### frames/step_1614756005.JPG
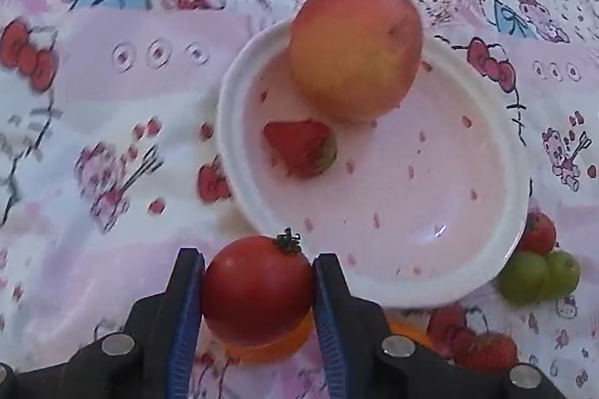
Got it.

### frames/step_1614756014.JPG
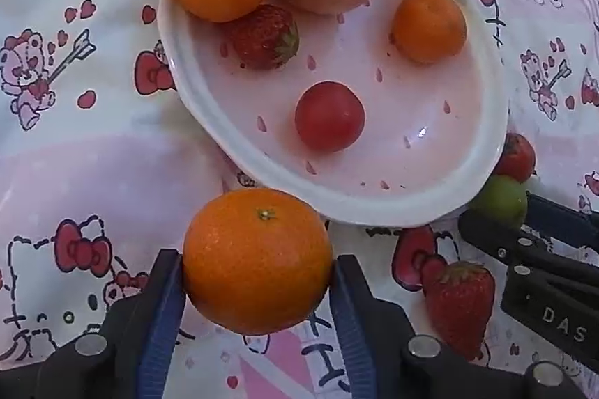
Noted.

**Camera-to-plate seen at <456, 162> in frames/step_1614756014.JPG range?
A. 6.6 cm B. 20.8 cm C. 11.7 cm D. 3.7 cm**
B

